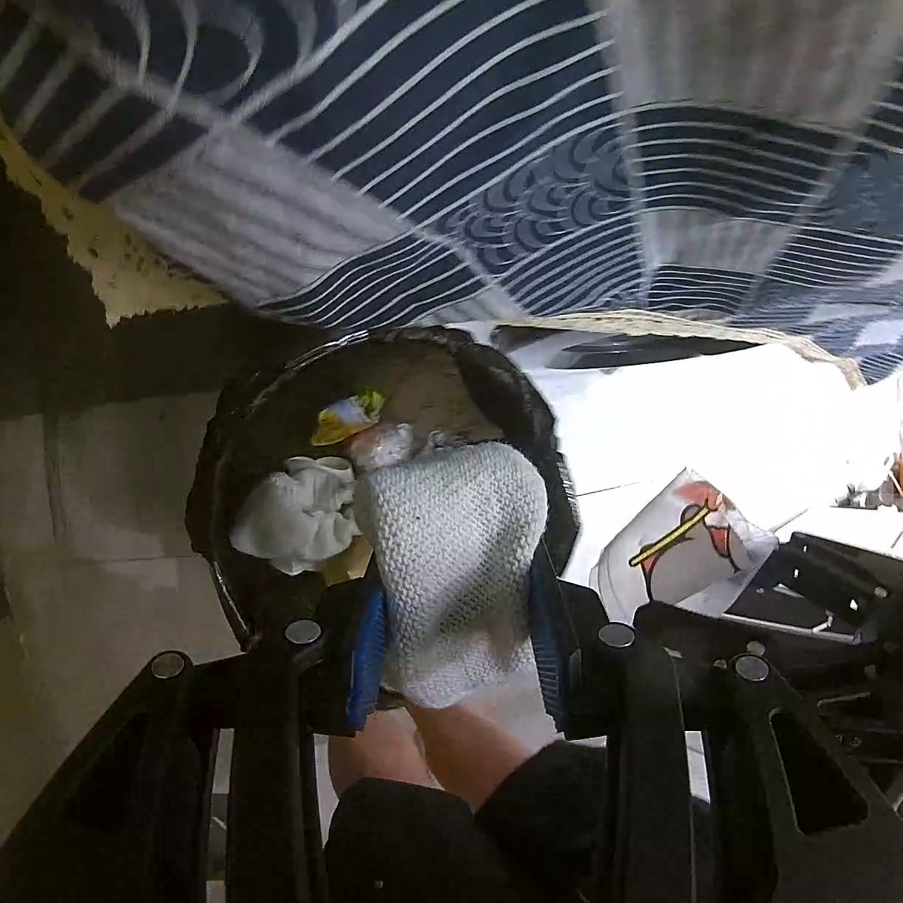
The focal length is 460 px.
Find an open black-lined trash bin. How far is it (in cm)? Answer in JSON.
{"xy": [536, 414], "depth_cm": 30.5}
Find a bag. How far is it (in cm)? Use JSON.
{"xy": [684, 548], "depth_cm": 14.6}
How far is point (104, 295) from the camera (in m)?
0.168
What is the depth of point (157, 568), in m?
0.626
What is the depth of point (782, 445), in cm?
131.8
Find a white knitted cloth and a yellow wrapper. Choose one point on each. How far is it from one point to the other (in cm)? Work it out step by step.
White knitted cloth: pixel (458, 555), depth ≈ 9.8 cm
Yellow wrapper: pixel (343, 418), depth ≈ 32.3 cm
Offset across the image ≈ 9.4 cm
Depth offset = 32.3 − 9.8 = 22.5 cm
Distance = √(offset across the image² + depth offset²) = √(9.4² + 22.5²) = 24.4 cm
